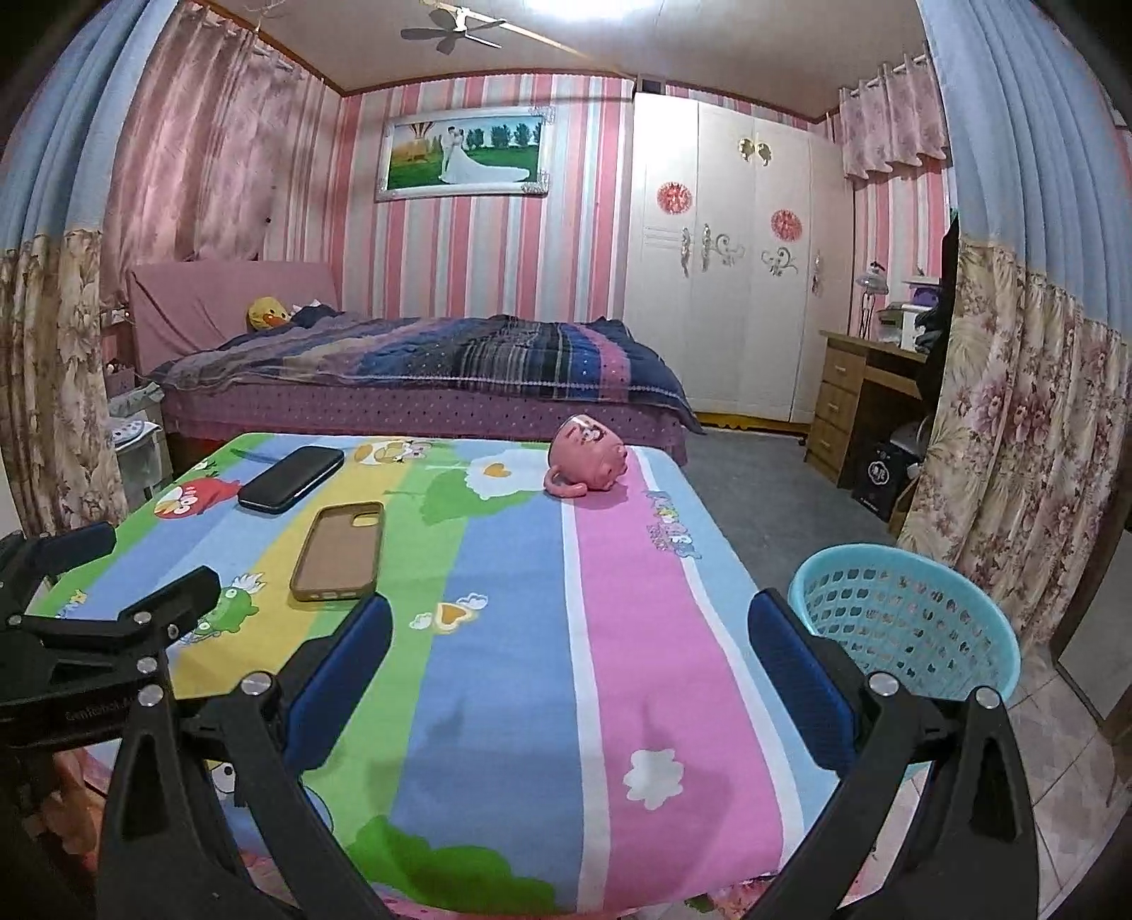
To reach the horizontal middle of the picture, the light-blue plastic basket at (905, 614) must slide left.
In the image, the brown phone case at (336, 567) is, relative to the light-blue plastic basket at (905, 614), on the left.
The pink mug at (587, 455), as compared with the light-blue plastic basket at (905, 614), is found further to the left in the image.
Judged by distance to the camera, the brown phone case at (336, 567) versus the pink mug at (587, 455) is closer.
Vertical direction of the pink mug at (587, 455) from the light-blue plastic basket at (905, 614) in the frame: up
